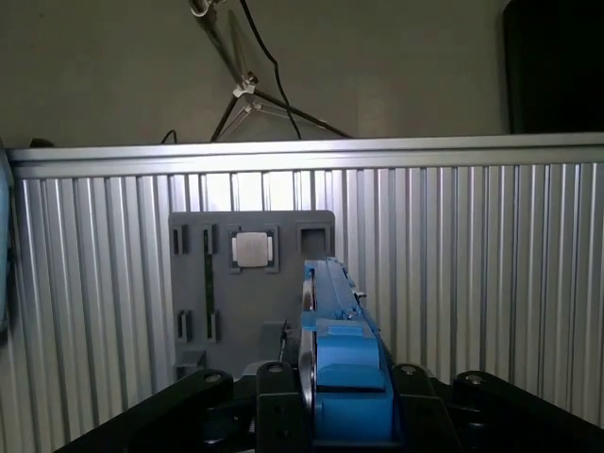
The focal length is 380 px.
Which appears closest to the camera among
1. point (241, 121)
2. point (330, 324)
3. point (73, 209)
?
point (330, 324)

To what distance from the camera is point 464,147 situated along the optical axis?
1.526 feet

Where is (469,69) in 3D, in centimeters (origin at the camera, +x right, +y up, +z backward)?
(56.1, 54.2, -123.6)

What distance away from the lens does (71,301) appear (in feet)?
1.55

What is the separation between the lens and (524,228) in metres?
0.47

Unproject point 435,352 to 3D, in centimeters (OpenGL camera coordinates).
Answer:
(17.4, -15.7, -48.3)

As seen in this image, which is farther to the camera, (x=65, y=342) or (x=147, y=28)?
(x=147, y=28)

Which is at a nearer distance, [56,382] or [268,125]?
[56,382]

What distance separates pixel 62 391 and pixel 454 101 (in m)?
1.29

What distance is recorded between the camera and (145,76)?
48.70 inches

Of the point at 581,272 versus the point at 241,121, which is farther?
the point at 241,121

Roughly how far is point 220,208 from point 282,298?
0.14 meters

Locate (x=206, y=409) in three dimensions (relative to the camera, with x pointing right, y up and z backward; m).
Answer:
(-0.026, -0.048, -0.101)

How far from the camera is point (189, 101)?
1242 mm

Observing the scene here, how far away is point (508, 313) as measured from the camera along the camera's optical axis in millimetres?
481

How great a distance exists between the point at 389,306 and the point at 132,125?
1.12 meters

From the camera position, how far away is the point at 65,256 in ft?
1.54

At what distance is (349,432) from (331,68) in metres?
1.27

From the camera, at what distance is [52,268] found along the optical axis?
0.47 metres

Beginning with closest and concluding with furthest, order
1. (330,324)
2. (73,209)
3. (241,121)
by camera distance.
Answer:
(330,324) < (73,209) < (241,121)

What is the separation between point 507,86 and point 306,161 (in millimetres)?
1091

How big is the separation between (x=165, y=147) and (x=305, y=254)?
21.7cm

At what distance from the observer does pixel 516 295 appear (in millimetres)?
481
